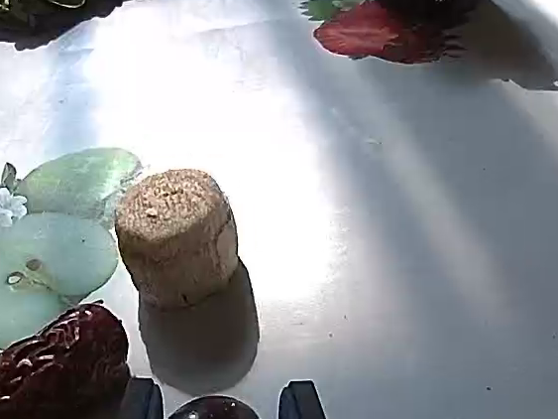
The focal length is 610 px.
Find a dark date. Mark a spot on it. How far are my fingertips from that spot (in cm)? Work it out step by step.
Where the fingertips would meet: at (218, 405), depth: about 12.9 cm
Dark date: at (50, 378), depth: about 14.3 cm
Forward = object depth - fingertip depth = 14.3 - 12.9 = 1.4 cm
Right of the fingertips: about -4.1 cm
Down from the fingertips: about -0.2 cm
Straight-line distance = sqrt(forward^2 + right^2 + down^2) = sqrt(1.4^2 + (-4.1)^2 + (-0.2)^2) = 4.3 cm
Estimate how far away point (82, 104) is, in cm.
25.9
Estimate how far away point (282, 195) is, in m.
0.200
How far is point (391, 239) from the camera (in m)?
0.179
